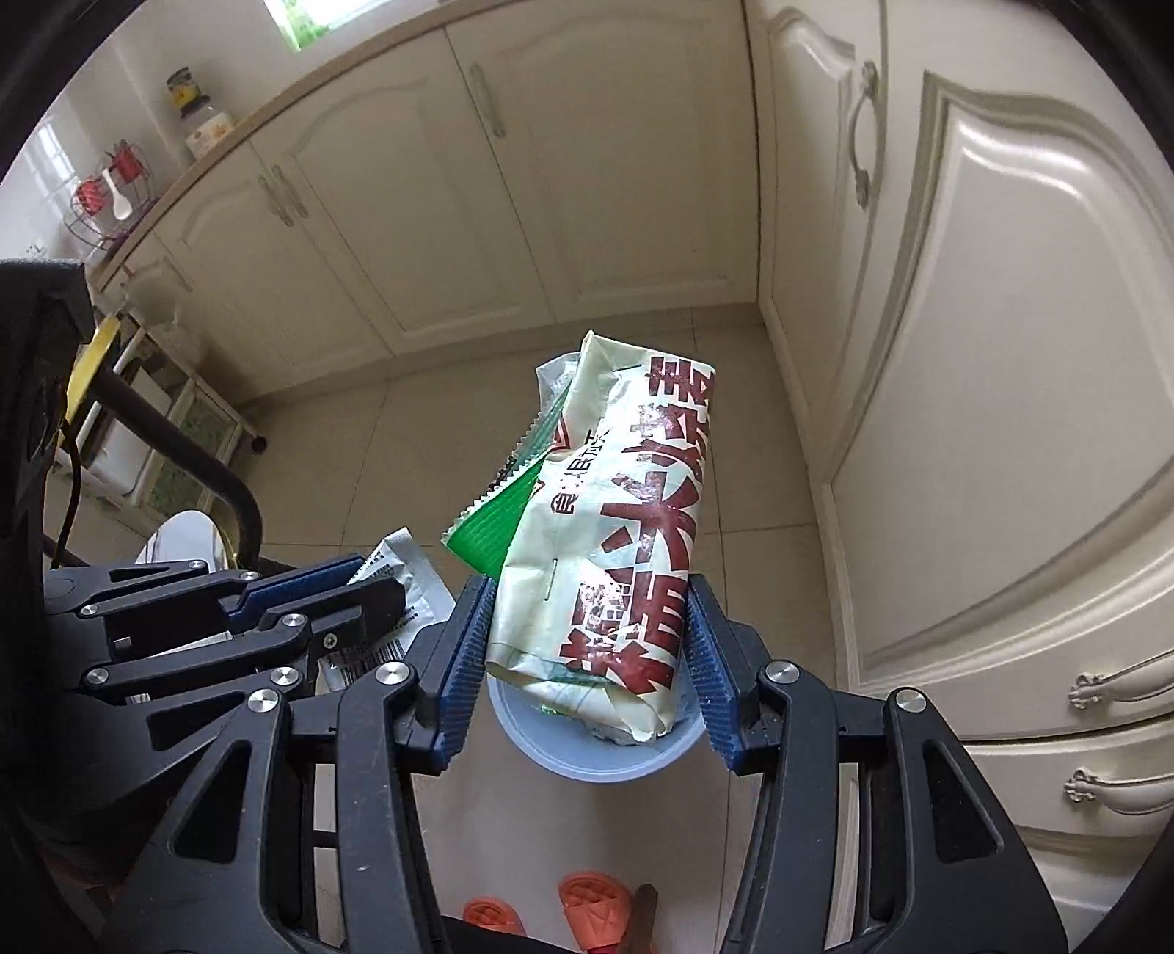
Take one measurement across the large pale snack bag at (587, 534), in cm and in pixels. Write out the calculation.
True size ≈ 4.7 cm
Endpoints: (519, 522), (691, 553)
Size in the image = sqrt((691 - 519)^2 + (553 - 522)^2) = 175 px
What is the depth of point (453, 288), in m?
0.83
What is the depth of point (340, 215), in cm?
65.6
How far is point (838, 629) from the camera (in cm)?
51.3
